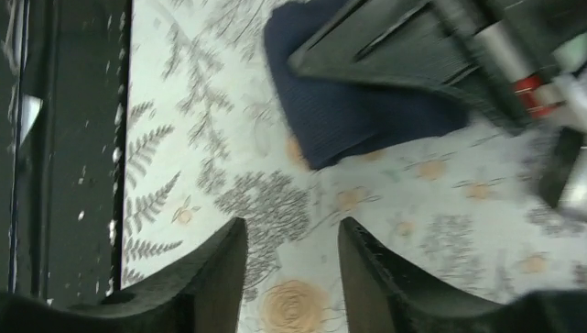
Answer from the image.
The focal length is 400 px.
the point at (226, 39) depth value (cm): 25.5
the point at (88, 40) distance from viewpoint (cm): 25.0
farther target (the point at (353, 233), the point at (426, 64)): point at (426, 64)
